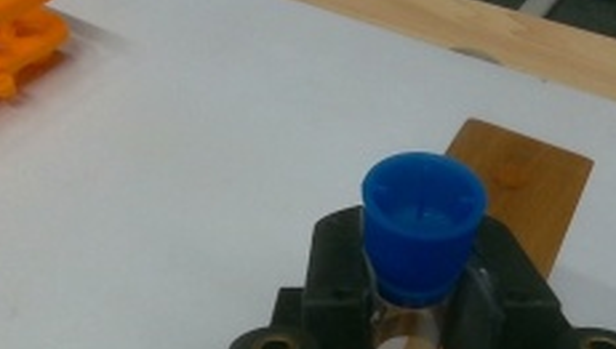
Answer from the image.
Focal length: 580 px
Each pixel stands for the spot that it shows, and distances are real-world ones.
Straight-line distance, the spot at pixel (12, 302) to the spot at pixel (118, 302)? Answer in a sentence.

As the crow flies, the spot at pixel (12, 302) to the spot at pixel (118, 302) is 4.0 cm.

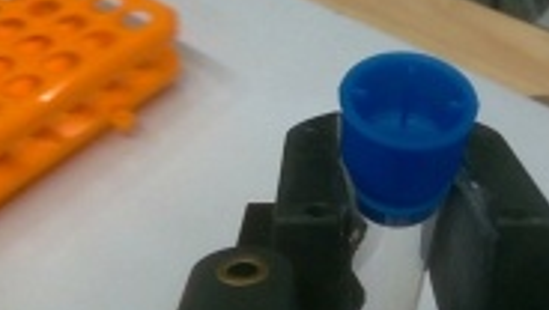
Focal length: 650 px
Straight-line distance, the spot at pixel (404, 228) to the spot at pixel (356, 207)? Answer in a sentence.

As the crow flies, the spot at pixel (404, 228) to the spot at pixel (356, 207) is 0.7 cm.

